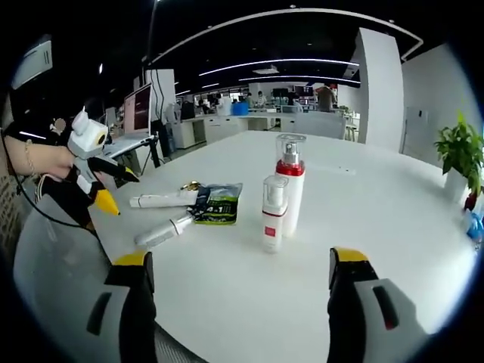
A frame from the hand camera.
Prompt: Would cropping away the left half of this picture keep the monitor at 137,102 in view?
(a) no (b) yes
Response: (a) no

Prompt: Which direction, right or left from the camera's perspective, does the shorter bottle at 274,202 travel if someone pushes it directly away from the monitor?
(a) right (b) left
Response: (a) right

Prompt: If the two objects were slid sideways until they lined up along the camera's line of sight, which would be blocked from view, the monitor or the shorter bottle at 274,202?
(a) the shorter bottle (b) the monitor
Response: (b) the monitor

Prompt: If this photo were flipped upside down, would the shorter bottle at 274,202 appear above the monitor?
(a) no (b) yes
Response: (b) yes

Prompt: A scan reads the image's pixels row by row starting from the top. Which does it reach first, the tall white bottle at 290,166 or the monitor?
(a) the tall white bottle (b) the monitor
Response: (b) the monitor

